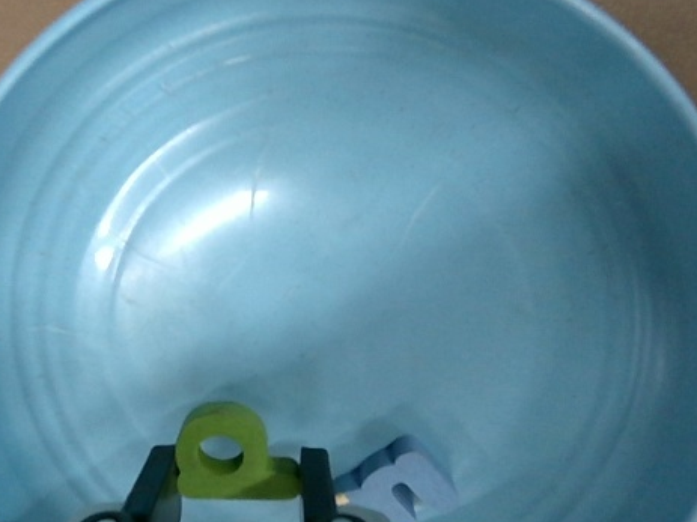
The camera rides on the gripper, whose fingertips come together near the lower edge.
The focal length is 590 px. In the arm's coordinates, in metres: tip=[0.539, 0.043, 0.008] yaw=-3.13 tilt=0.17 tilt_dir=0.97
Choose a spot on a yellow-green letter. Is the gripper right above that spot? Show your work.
Yellow-green letter: pixel (226, 456)
Where the gripper would land: (242, 482)
Offset right in the image ≈ -0.004 m
Offset up in the image ≈ 0.011 m
Image right, in the arm's axes = (cos(yaw), sin(yaw)) = (cos(-3.13), sin(-3.13)) = (-1.000, -0.012)
Image up, in the arm's axes = (-sin(yaw), cos(yaw)) = (0.012, -1.000)
Move = offset right × image right + offset up × image up = -0.004 × (-1.000, -0.012) + 0.011 × (0.012, -1.000) = (0.004, -0.011) m
Target = tip + move = (0.539, 0.043) + (0.004, -0.011) = (0.543, 0.032) m
Distance to move = √(0.004² + (-0.011)²) = 0.012 m
Lined up (within 0.02 m)? 0.012 < 0.02, so yes
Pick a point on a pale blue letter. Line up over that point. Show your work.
Pale blue letter: pixel (402, 485)
Where the gripper would land: (242, 482)
Offset right in the image ≈ 0.046 m
Offset up in the image ≈ 0.002 m
Image right, in the arm's axes = (cos(yaw), sin(yaw)) = (cos(-3.13), sin(-3.13)) = (-1.000, -0.012)
Image up, in the arm's axes = (-sin(yaw), cos(yaw)) = (0.012, -1.000)
Move = offset right × image right + offset up × image up = 0.046 × (-1.000, -0.012) + 0.002 × (0.012, -1.000) = (-0.046, -0.003) m
Target = tip + move = (0.539, 0.043) + (-0.046, -0.003) = (0.493, 0.040) m
Distance to move = √((-0.046)² + (-0.003)²) = 0.046 m
Lined up before the move (within 0.02 m)? 0.046 ≥ 0.02, so no
